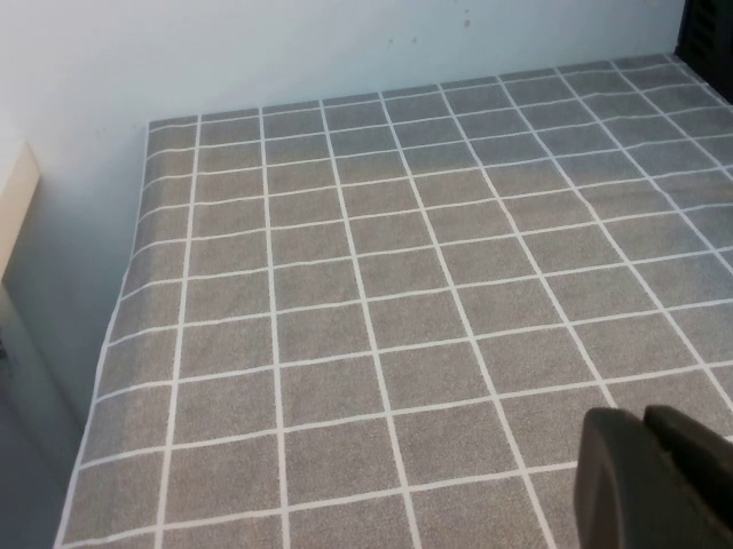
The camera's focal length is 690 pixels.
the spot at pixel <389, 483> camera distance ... 29.8 cm
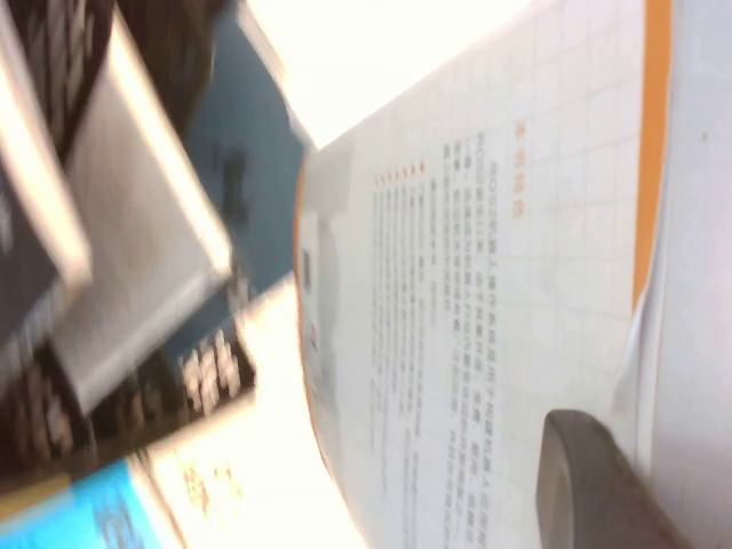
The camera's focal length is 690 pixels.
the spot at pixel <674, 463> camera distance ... 9.7 cm
